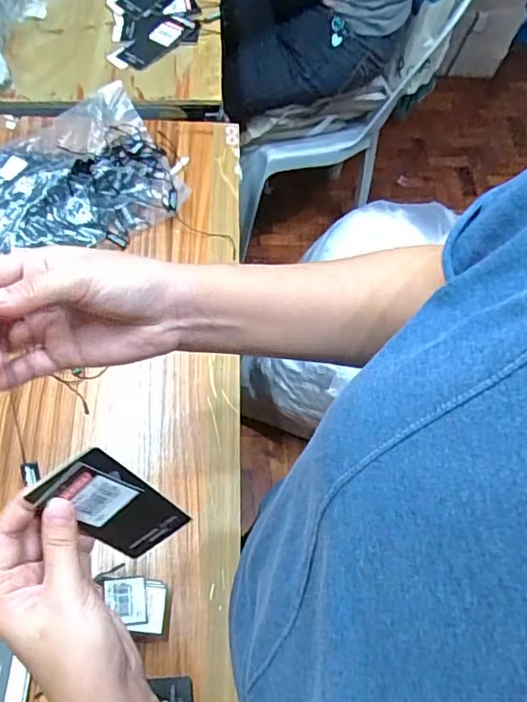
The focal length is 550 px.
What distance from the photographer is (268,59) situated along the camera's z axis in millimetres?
1203

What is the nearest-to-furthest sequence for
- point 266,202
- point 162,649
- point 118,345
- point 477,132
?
point 118,345, point 162,649, point 266,202, point 477,132

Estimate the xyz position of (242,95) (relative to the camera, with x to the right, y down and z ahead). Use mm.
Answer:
(-54, -542, 1221)

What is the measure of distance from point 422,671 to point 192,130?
685 mm

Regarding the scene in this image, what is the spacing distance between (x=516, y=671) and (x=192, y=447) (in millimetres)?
389

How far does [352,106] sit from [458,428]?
4.359 ft

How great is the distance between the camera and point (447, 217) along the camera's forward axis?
1.239 m

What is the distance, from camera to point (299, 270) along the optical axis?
363 millimetres

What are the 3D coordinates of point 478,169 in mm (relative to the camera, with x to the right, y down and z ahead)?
(776, -660, 2215)

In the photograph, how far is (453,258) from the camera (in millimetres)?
310

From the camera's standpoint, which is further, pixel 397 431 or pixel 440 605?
pixel 397 431

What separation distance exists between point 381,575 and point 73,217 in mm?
525

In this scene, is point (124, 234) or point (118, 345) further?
point (124, 234)

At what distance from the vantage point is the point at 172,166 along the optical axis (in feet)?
2.247

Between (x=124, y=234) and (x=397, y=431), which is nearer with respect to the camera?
(x=397, y=431)

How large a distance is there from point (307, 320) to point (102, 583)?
0.275 meters

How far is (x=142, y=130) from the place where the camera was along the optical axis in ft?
2.224

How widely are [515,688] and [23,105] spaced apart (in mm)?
792

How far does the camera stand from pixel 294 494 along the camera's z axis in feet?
0.965

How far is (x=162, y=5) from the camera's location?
83.0cm

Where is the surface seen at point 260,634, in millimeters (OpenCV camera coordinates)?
(-2, 174, 324)

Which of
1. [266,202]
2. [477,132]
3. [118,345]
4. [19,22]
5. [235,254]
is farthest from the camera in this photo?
[477,132]

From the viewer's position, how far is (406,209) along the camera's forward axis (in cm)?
123.1
